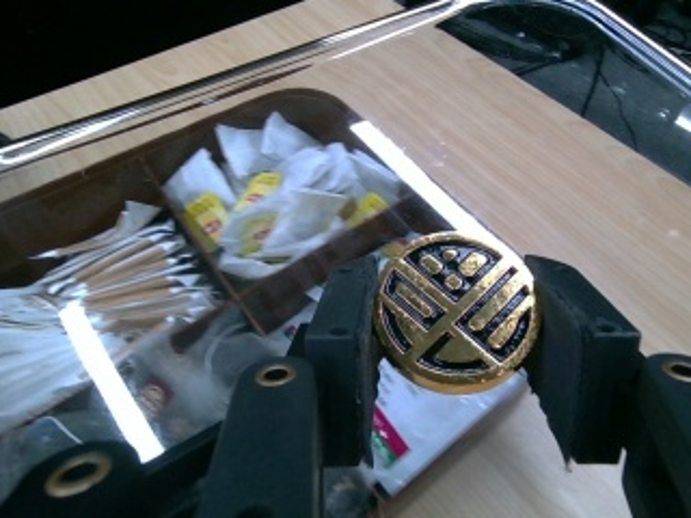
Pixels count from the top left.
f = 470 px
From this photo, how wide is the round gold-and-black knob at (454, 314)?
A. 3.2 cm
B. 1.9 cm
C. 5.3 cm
A
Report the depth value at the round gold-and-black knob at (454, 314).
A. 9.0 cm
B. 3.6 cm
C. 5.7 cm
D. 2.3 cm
A
